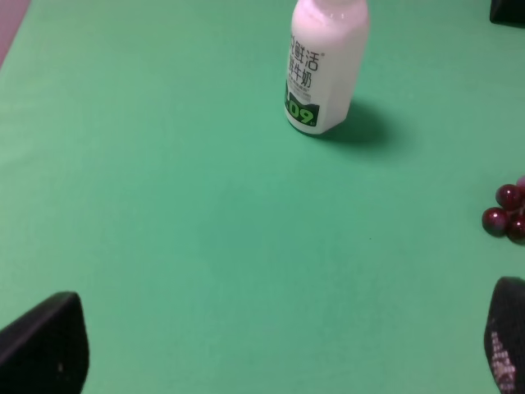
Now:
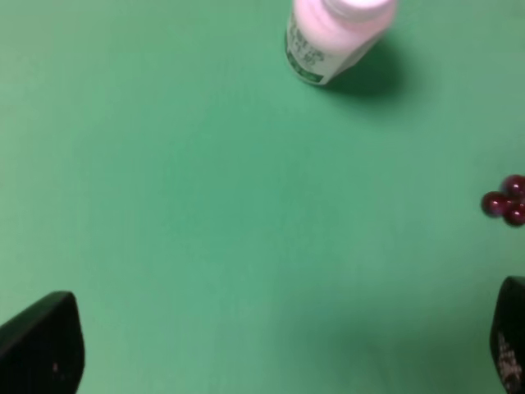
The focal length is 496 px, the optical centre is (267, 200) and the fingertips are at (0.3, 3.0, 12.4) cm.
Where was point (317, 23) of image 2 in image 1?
[311, 19]
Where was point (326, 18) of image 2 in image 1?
[317, 13]
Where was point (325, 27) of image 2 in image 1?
[317, 20]
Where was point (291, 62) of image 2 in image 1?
[291, 109]
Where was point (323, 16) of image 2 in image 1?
[315, 12]
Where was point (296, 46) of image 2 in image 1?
[295, 72]
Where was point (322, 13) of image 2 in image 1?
[314, 10]
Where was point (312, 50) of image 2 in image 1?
[308, 57]
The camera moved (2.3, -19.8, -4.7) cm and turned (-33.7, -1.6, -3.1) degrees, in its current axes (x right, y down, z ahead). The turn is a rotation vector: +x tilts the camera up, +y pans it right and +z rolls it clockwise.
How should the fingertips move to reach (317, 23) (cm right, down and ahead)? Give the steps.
Same point in image 1: (311, 19)
Lens distortion: small
Without the rotation = (311, 19) rotated by (33.7, 1.6, 3.1) degrees = (382, -473)
Shift in y = -473 − 23 = -496 px
Pixels from centre = -473 − 200 = -673 px
Depth = (focal length × move down − pixels from centre × move ahead) / shift = (496 × (-19.8) − (-673) × (-4.7)) / (-496) = (-9820.8 − 3163.1) / (-496) = -12983.9 / (-496) = 26.2 cm
Right of the camera ≈ 2.6 cm
Down from the camera ≈ -9.2 cm
From the fingertips = (right, down, depth) − fingertips = (2.6, -9.2, 26.2) − (0.3, 3.0, 12.4) = (2.3, -12.2, 13.8) cm
Would the fingertips close on that exact spot? no
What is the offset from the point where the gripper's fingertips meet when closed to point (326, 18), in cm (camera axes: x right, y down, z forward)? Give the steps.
Same point in image 1: (317, 13)
Lens distortion: small
Without the rotation = (317, 13) rotated by (33.7, 1.6, 3.1) degrees = (394, -487)
Shift in y = -487 − 18 = -505 px
Pixels from centre = -487 − 200 = -687 px
Depth = (focal length × move down − pixels from centre × move ahead) / shift = (496 × (-19.8) − (-687) × (-4.7)) / (-505) = (-9820.8 − 3228.9) / (-505) = -13049.7 / (-505) = 25.8 cm
Right of the camera = (x − centre x) × depth / focal length = (326 − 267) × 25.8 / 496 = 3.1 cm
Down from the camera = (y − centre y) × depth / focal length = (18 − 200) × 25.8 / 496 = -9.5 cm
From the fingertips = (right, down, depth) − fingertips = (3.1, -9.5, 25.8) − (0.3, 3.0, 12.4) = (2.8, -12.5, 13.4) cm
Would the fingertips close on that exact spot? no
